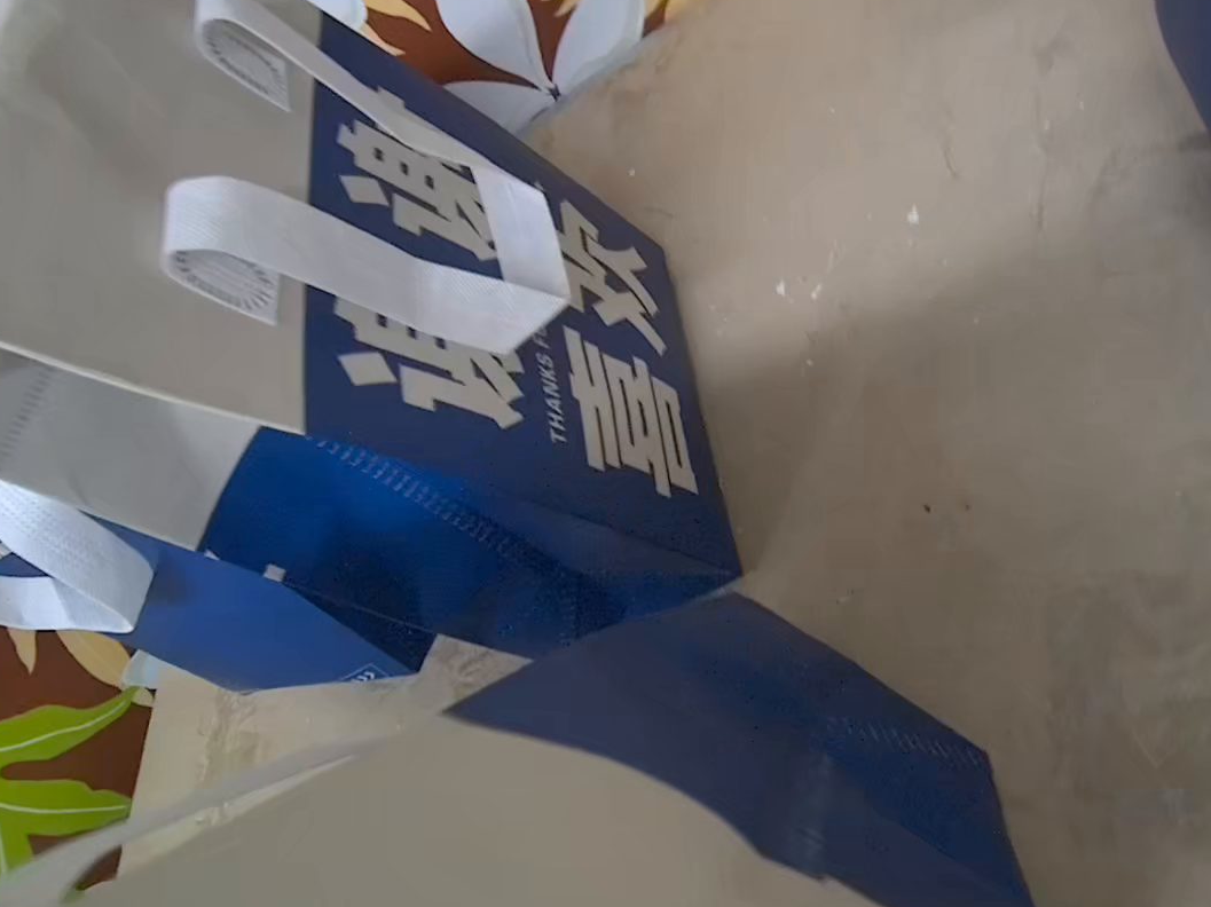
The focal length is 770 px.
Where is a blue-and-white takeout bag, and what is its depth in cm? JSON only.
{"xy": [300, 334], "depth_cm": 22.6}
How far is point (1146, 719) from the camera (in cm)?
25.3
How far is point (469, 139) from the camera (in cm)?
33.0
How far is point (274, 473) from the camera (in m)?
0.26
